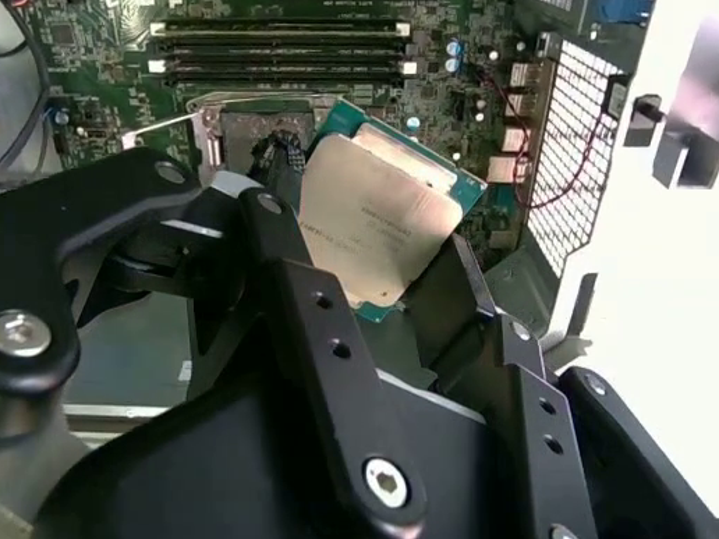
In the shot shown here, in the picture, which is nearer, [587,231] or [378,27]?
[587,231]

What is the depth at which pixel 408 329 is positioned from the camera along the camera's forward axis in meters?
0.359

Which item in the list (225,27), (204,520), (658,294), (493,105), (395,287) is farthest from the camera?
(658,294)

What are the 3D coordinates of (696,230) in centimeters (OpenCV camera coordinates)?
(24.8, -2.9, 41.9)

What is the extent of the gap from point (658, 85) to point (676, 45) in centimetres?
1.4

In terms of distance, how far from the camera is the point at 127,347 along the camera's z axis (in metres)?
0.328

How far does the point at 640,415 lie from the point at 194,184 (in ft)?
1.730

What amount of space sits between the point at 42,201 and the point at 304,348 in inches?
1.82

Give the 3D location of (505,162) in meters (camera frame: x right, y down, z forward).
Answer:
(0.087, -0.065, 0.336)

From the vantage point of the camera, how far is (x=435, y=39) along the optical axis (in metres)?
0.324

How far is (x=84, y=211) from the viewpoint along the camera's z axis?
8.4 cm

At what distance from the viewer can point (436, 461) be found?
0.083 metres

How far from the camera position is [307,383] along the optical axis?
73mm

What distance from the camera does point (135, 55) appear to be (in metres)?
0.324

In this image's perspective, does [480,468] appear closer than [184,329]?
Yes

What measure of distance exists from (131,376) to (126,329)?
4.6cm

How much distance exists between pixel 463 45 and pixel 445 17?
0.064 feet

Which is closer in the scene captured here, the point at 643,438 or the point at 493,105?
the point at 643,438

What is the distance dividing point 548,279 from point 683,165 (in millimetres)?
141

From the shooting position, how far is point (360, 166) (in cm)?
14.1

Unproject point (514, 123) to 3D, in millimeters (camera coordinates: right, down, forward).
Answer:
(93, -88, 334)

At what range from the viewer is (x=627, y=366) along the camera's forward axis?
0.489 meters

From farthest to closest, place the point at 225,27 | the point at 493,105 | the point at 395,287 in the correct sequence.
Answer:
1. the point at 493,105
2. the point at 225,27
3. the point at 395,287
